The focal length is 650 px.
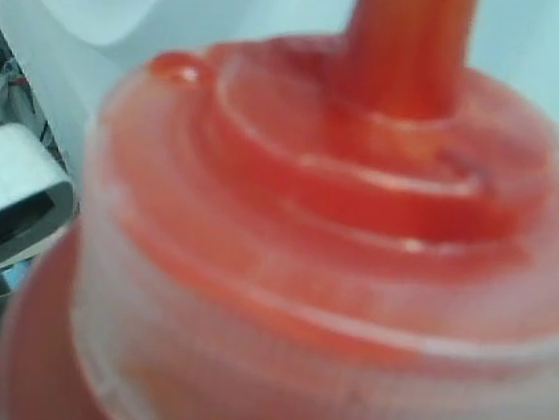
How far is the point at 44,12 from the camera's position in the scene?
1067 millimetres

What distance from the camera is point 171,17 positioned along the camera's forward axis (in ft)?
2.738

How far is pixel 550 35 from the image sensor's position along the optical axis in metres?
0.502

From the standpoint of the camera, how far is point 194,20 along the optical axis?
0.804 meters

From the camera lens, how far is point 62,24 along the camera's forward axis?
3.410ft

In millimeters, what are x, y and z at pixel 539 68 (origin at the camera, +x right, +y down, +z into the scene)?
(207, -113, 520)

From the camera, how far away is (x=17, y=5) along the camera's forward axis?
1126mm

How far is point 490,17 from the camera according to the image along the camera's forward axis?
1.740 feet

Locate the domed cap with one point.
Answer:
(354, 286)

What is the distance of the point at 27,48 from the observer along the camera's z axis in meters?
1.189
